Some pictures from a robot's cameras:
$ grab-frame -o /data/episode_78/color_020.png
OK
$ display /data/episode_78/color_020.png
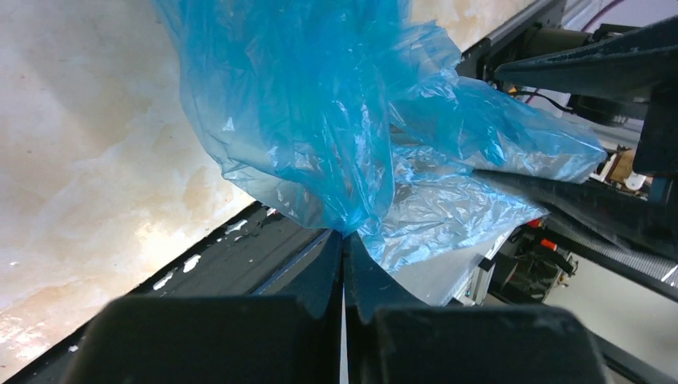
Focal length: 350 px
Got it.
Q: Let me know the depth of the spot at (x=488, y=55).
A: 343 mm.
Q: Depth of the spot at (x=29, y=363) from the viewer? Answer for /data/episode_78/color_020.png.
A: 30 mm.
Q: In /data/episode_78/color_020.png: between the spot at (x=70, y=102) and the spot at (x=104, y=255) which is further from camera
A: The spot at (x=104, y=255).
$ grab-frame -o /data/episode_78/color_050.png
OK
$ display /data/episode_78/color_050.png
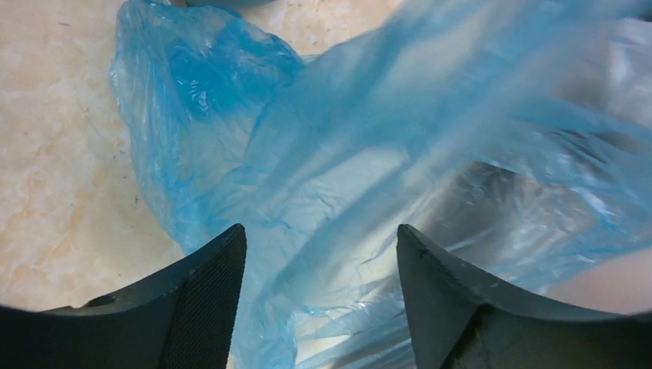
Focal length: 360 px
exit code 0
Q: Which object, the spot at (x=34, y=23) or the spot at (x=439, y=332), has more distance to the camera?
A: The spot at (x=34, y=23).
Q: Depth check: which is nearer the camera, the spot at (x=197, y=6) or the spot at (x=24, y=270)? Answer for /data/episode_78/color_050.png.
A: The spot at (x=24, y=270).
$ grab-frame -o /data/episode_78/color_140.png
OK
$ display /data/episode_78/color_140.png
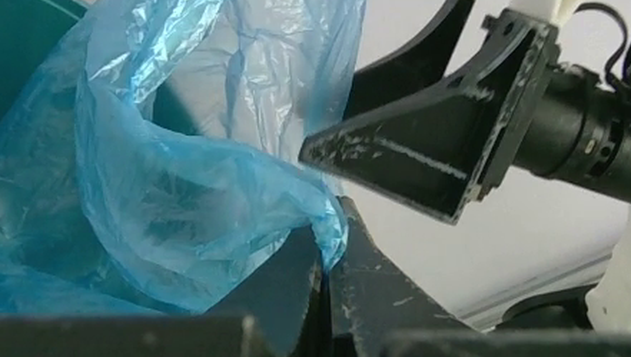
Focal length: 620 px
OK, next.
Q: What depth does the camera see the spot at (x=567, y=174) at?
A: 322 mm.
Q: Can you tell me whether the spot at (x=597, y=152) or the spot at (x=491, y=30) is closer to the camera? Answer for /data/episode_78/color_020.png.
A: The spot at (x=597, y=152).
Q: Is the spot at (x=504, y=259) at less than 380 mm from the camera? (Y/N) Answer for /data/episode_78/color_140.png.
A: N.
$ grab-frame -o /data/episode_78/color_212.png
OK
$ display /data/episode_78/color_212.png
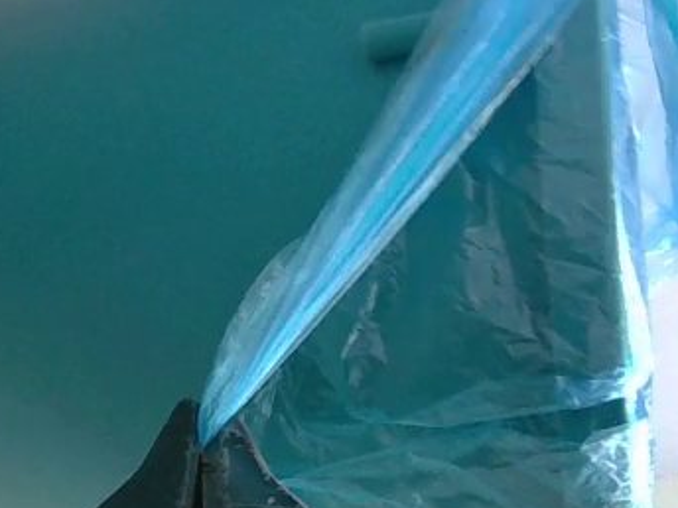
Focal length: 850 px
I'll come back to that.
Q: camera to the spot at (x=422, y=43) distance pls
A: 145 mm.
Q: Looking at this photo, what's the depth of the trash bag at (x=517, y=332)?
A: 151 mm.
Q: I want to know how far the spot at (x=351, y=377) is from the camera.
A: 151 mm.
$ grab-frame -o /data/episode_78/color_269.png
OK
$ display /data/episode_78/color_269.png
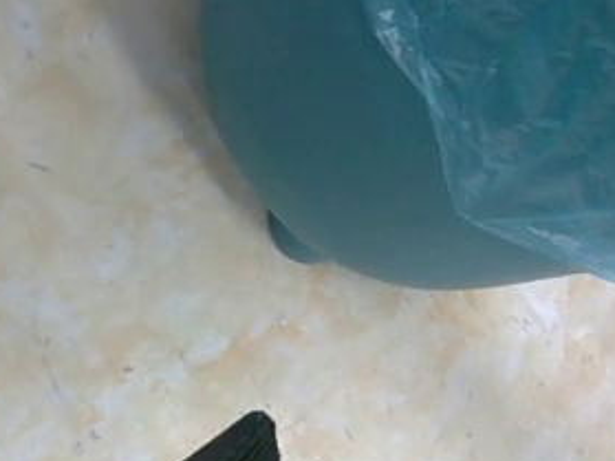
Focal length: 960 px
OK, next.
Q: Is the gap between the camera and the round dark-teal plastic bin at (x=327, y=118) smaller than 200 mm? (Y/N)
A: N.
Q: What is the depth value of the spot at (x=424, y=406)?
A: 444 mm.
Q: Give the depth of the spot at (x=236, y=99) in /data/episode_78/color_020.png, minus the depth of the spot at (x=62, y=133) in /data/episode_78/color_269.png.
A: -266 mm.
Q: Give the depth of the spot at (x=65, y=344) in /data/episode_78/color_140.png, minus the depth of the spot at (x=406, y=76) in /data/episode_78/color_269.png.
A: -240 mm.
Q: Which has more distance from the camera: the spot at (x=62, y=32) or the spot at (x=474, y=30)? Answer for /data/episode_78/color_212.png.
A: The spot at (x=62, y=32).
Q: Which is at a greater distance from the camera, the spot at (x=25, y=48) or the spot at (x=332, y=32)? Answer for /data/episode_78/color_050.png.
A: The spot at (x=332, y=32).
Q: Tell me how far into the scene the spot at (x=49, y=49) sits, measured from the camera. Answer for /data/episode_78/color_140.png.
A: 371 mm.
